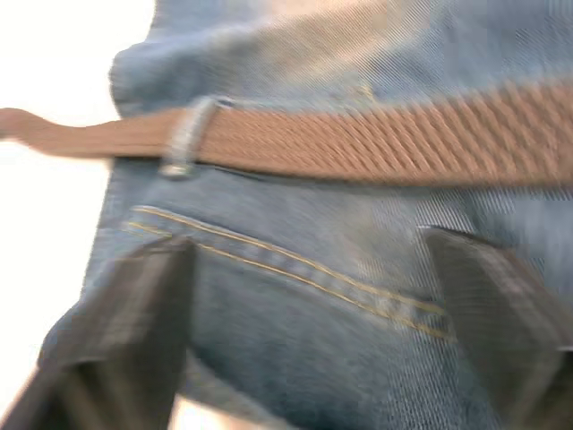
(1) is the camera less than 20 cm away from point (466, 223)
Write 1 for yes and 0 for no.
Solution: 1
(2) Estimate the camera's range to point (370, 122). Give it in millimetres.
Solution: Relative to the camera, point (370, 122) sits at a depth of 124 mm.
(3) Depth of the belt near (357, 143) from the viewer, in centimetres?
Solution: Along the camera's viewing axis, the belt near (357, 143) is 12.3 cm out.
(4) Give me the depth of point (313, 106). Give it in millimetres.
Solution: The camera sees point (313, 106) at a depth of 143 mm.
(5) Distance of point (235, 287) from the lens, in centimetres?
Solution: The camera is separated from point (235, 287) by 11.7 cm.
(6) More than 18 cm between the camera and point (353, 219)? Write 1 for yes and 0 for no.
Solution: 0
